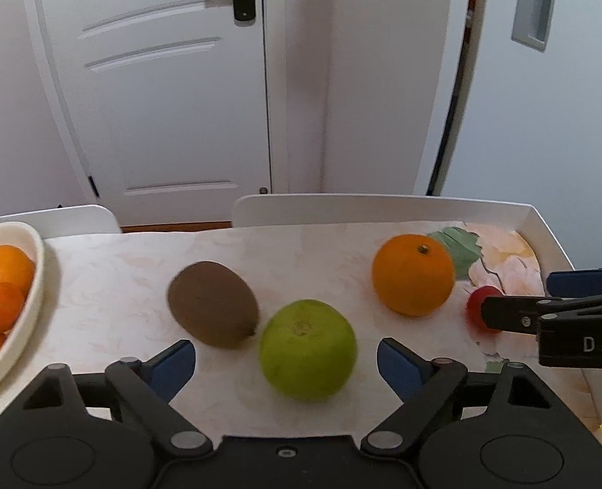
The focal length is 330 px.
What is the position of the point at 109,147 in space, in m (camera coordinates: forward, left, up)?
(1.102, 0.736, 0.390)

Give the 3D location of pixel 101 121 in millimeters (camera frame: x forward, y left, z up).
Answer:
(1018, 733, 472)

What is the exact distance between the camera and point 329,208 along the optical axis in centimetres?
26.3

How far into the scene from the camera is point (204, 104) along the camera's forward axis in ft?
3.381

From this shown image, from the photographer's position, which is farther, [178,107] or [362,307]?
[178,107]

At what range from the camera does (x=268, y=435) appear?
0.161m

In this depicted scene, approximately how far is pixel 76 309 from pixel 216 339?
0.128 meters

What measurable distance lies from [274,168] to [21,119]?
97.0cm

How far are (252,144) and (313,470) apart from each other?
1195 millimetres

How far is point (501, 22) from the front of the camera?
0.683 ft

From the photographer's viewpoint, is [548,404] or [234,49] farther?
[234,49]

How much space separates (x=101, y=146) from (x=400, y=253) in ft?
4.200

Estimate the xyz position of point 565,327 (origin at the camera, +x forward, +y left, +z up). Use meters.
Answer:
(0.097, -0.104, -0.030)

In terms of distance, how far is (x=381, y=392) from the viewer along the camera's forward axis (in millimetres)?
181

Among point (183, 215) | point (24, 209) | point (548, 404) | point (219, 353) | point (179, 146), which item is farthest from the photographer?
point (183, 215)

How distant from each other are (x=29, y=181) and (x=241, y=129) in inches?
31.26

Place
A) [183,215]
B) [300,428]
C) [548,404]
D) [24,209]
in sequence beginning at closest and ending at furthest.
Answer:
[548,404] → [300,428] → [24,209] → [183,215]

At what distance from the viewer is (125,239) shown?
0.863 ft

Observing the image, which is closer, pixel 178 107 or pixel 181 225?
pixel 178 107

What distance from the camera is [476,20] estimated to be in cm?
21.5

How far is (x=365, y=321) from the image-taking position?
0.713 ft

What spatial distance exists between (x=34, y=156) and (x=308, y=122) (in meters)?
1.001

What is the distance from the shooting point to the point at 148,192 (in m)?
1.274
